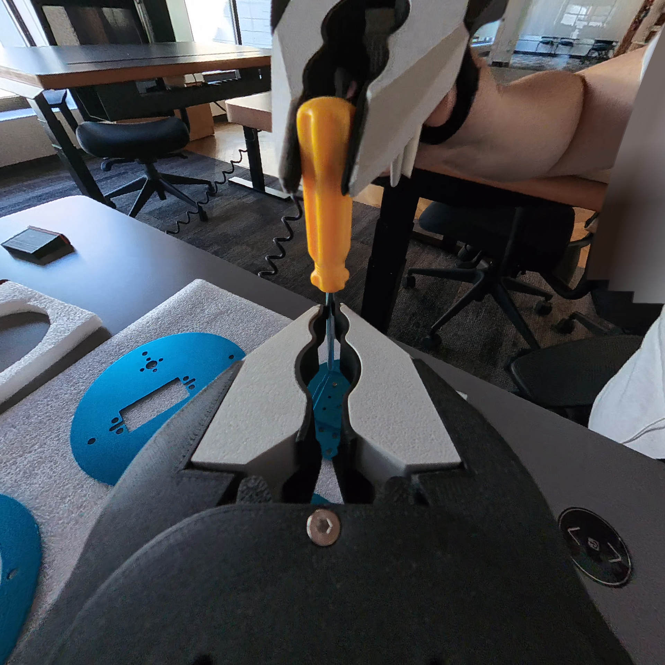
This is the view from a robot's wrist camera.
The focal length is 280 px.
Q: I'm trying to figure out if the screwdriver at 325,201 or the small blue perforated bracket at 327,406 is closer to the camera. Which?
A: screwdriver
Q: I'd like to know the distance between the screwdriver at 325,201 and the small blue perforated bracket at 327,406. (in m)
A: 0.140
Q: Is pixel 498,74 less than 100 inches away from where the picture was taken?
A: No.
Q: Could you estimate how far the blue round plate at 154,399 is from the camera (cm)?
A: 20.2
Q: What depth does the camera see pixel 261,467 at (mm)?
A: 65
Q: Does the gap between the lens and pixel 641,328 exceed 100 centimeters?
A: No.
